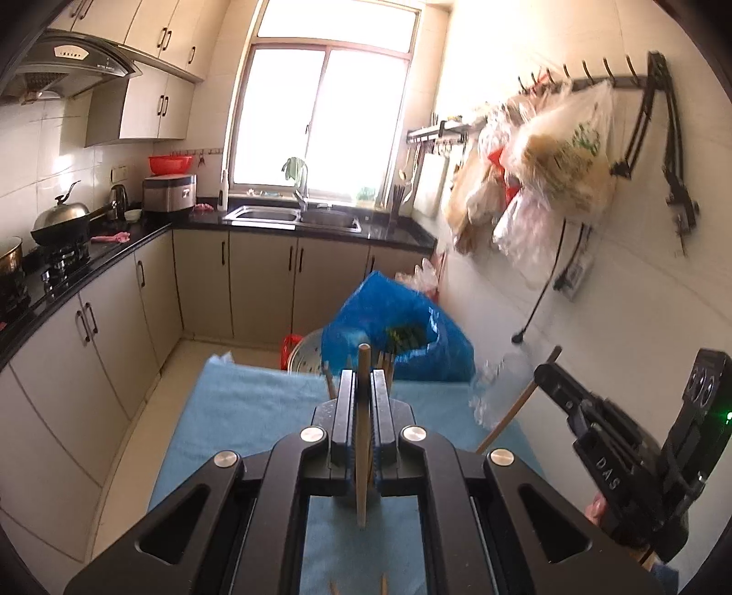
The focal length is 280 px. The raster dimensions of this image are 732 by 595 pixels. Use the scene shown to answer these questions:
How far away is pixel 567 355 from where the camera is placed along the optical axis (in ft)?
1.77

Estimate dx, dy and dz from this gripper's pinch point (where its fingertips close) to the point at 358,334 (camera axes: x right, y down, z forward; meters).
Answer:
(-0.013, 0.047, 0.690)

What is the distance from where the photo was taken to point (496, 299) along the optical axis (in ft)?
2.86

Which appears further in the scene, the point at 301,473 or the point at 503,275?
the point at 503,275

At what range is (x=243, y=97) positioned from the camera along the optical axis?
142.0 centimetres

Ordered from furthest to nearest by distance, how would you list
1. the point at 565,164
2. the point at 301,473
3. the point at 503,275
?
the point at 503,275 > the point at 565,164 > the point at 301,473

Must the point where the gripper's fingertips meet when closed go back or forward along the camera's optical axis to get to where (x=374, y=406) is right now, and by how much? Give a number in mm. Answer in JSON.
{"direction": "back", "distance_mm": 36}

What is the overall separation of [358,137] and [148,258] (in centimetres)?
149.2

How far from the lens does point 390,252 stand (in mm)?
1431

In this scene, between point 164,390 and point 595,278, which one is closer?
point 595,278

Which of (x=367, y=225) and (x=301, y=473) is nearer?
(x=301, y=473)

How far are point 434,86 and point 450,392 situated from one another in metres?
1.91

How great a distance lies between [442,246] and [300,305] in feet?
2.70

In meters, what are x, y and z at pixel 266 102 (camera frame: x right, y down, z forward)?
(-0.672, -1.408, 1.477)

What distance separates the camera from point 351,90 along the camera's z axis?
4.905 feet

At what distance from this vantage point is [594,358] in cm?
46.0

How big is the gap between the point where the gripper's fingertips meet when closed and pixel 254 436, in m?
0.39

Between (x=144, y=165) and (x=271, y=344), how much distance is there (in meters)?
1.54

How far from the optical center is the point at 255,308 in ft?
4.97

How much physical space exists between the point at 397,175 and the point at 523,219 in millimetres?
1293

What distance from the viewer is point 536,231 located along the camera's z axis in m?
0.61

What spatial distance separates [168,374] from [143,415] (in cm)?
32.5

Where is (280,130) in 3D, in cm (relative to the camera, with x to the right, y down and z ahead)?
(-57.2, -120.7, 159.7)

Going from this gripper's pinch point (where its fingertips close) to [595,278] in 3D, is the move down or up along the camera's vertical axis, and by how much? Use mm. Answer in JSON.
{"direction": "up", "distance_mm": 98}

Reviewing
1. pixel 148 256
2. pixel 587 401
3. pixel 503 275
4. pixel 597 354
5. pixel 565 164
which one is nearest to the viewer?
pixel 587 401

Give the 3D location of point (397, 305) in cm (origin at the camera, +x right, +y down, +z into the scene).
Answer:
(10.3, -0.3, 84.4)

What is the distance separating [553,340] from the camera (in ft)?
1.96
